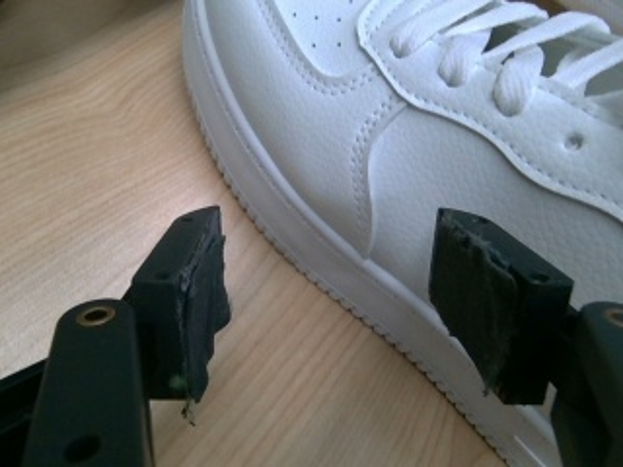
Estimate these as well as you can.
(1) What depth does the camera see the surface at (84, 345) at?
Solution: 6.0 cm
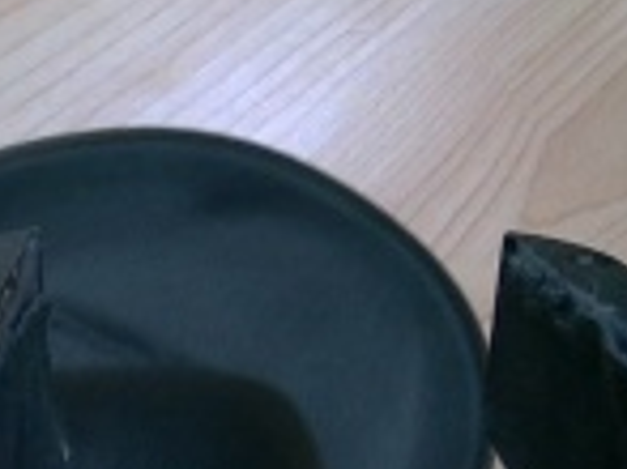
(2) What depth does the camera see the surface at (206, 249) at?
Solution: 17.6 cm
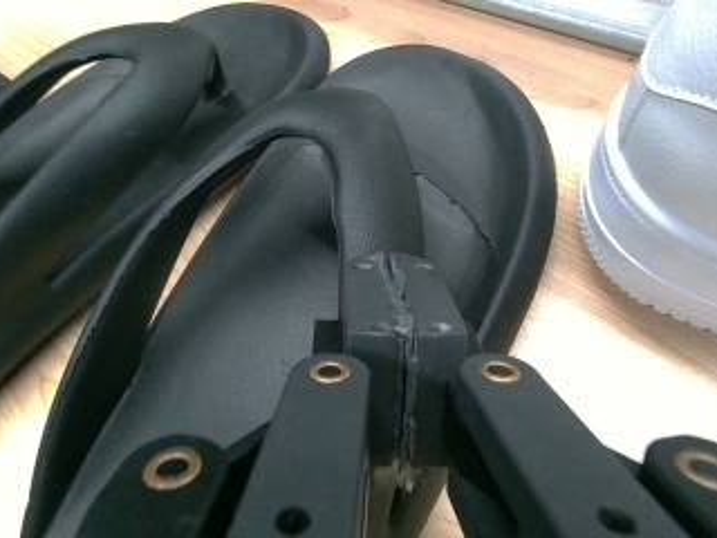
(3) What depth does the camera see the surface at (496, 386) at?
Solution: 6.8 cm
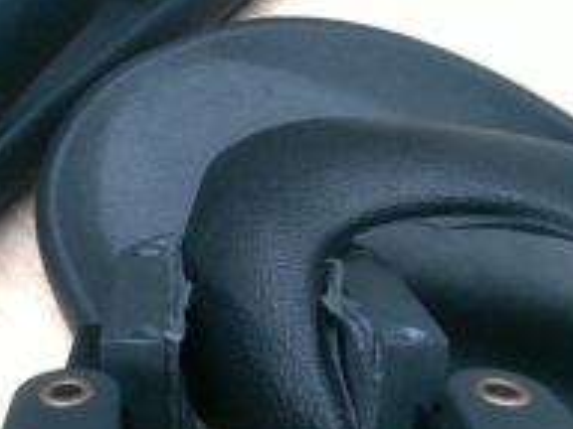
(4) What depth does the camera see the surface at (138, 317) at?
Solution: 7.7 cm
